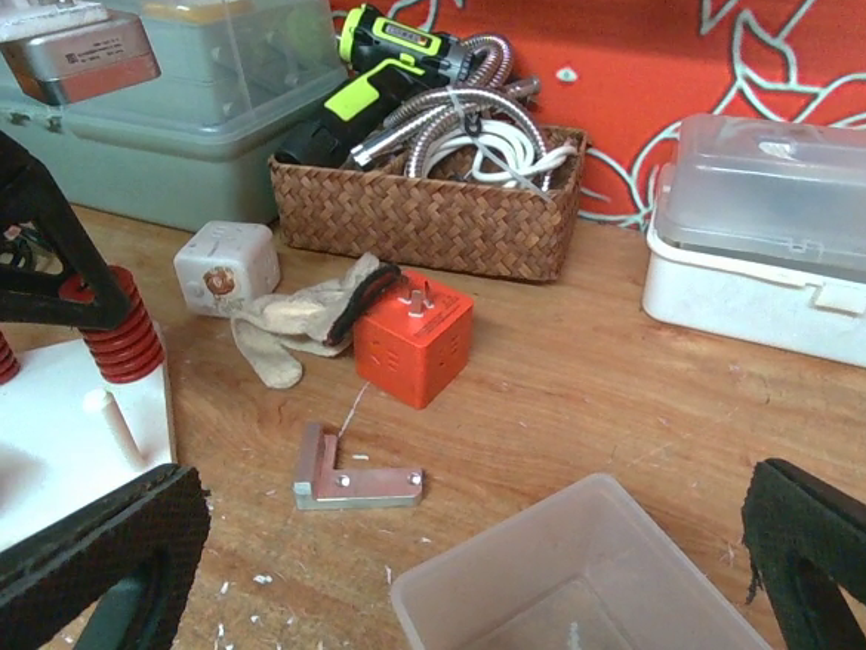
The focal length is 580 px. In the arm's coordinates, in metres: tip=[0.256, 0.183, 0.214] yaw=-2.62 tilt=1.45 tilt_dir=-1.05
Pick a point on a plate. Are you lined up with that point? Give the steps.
Plate: pixel (52, 430)
Going straight down, the gripper lands: below the picture
Gap right in the picture: about -0.248 m
Gap up in the picture: about 0.170 m
Picture right, in the arm's axes = (cos(yaw), sin(yaw)) = (cos(-2.62), sin(-2.62)) = (-0.867, -0.498)
Picture up, in the arm's axes = (-sin(yaw), cos(yaw)) = (0.498, -0.867)
Move = gap right * picture right + gap up * picture up = -0.248 * (-0.867, -0.498) + 0.170 * (0.498, -0.867) = (0.300, -0.024) m
New position = tip + move = (0.256, 0.183) + (0.300, -0.024) = (0.556, 0.159) m
Length of the move = sqrt(0.300^2 + (-0.024)^2) = 0.301 m
Lined up (within 0.02 m)? 0.301 >= 0.02, so no
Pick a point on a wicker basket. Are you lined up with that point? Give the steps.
Wicker basket: pixel (431, 212)
Going straight down, the gripper lands: below the picture
Gap right in the picture: about -0.036 m
Gap up in the picture: about 0.367 m
Picture right, in the arm's axes = (cos(yaw), sin(yaw)) = (cos(-2.62), sin(-2.62)) = (-0.867, -0.498)
Picture up, in the arm's axes = (-sin(yaw), cos(yaw)) = (0.498, -0.867)
Move = gap right * picture right + gap up * picture up = -0.036 * (-0.867, -0.498) + 0.367 * (0.498, -0.867) = (0.214, -0.300) m
New position = tip + move = (0.256, 0.183) + (0.214, -0.300) = (0.470, -0.117) m
Length of the move = sqrt(0.214^2 + (-0.300)^2) = 0.369 m
Lined up (within 0.02 m)? 0.369 >= 0.02, so no
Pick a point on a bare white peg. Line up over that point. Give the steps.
Bare white peg: pixel (117, 419)
Going straight down, the gripper lands: below the picture
Gap right in the picture: about -0.180 m
Gap up in the picture: about 0.142 m
Picture right, in the arm's axes = (cos(yaw), sin(yaw)) = (cos(-2.62), sin(-2.62)) = (-0.867, -0.498)
Picture up, in the arm's axes = (-sin(yaw), cos(yaw)) = (0.498, -0.867)
Move = gap right * picture right + gap up * picture up = -0.180 * (-0.867, -0.498) + 0.142 * (0.498, -0.867) = (0.227, -0.033) m
New position = tip + move = (0.256, 0.183) + (0.227, -0.033) = (0.483, 0.150) m
Length of the move = sqrt(0.227^2 + (-0.033)^2) = 0.229 m
Already lined up (within 0.02 m)? 0.229 >= 0.02, so no
